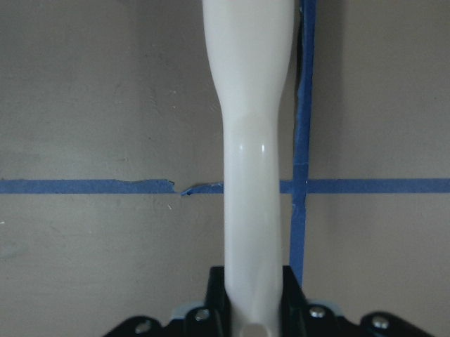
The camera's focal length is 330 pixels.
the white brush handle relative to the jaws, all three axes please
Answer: left by 0.1 inches, up by 4.6 inches, back by 0.6 inches
